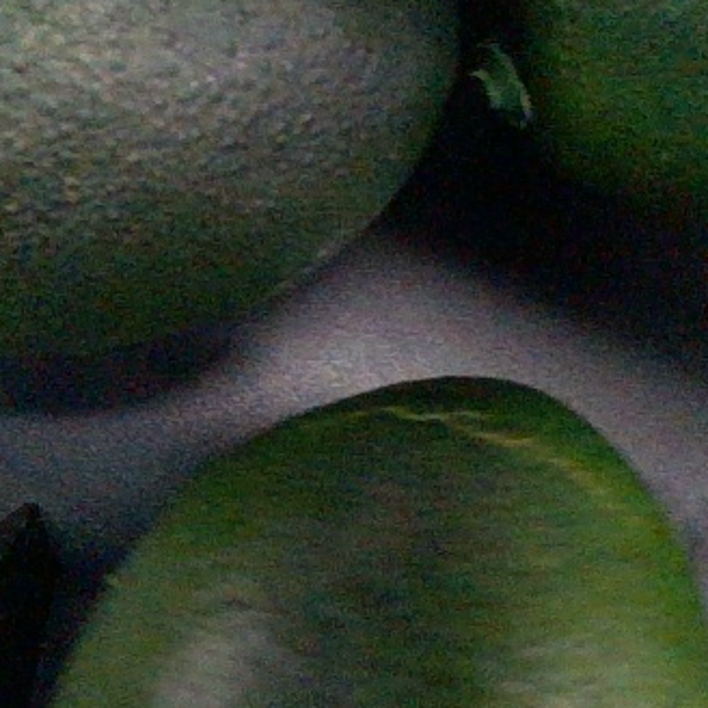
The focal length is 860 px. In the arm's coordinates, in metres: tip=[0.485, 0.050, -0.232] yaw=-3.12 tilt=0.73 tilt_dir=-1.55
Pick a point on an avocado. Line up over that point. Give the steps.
Avocado: at (378, 607)
Spot straight below the gripper: (381, 526)
Error right in the image: about -0.003 m
Error up in the image: about -0.006 m
Image right, in the arm's axes = (cos(yaw), sin(yaw)) = (cos(-3.12), sin(-3.12)) = (-1.000, -0.022)
Image up, in the arm's axes = (-sin(yaw), cos(yaw)) = (0.022, -1.000)
Move = error right * image right + error up * image up = -0.003 * (-1.000, -0.022) + (-0.006) * (0.022, -1.000) = (0.003, 0.006) m
Goal = tip + move = (0.485, 0.050) + (0.003, 0.006) = (0.488, 0.056) m
Distance to move = sqrt(0.003^2 + 0.006^2) = 0.007 m
Lined up before moving (within 0.02 m)? 0.007 < 0.02, so yes
